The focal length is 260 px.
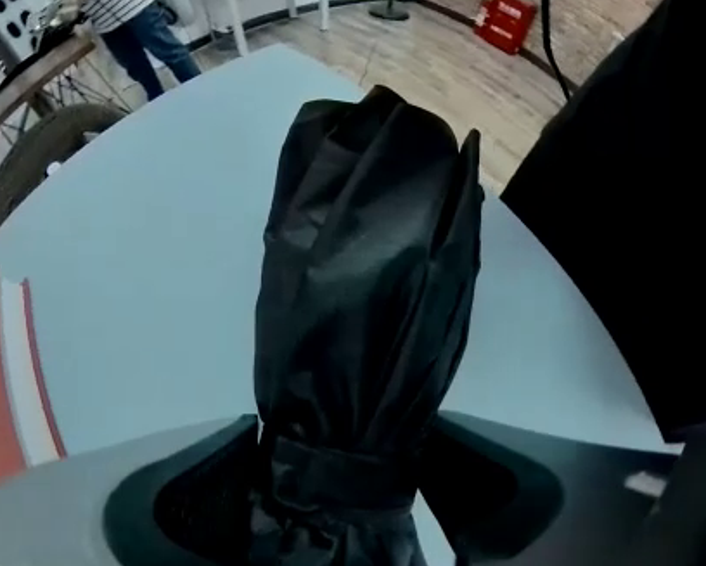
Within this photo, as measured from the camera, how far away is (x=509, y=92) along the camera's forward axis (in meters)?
1.607

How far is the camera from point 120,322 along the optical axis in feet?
0.437

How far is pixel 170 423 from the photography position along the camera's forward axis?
11.8cm

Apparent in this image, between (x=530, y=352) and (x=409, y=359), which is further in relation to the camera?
(x=530, y=352)

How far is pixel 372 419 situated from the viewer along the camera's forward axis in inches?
2.93

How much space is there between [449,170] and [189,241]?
0.162m

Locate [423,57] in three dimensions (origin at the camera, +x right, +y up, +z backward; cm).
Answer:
(57.6, 175.3, -165.4)

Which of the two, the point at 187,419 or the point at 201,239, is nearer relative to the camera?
the point at 187,419

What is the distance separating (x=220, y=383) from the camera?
0.131 m

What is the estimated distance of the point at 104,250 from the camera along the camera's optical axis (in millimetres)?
148

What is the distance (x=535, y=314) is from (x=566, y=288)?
4.1 centimetres

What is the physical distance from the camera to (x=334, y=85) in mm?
222

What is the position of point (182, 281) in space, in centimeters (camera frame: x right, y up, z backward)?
(-10.9, 0.1, -14.8)

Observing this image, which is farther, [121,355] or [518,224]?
[518,224]

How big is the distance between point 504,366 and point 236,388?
0.160 m

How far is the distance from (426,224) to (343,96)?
209 millimetres

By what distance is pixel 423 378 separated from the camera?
7.9cm
